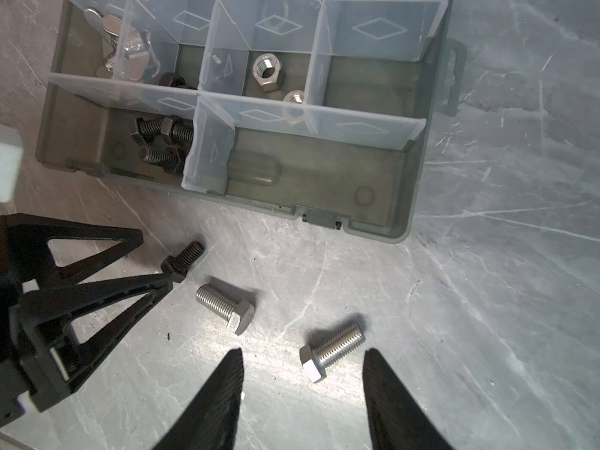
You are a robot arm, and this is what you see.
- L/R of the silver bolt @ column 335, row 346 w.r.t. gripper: right
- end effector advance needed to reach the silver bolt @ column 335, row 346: 7 centimetres
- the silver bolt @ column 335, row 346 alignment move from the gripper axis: right by 3 centimetres, then down by 8 centimetres
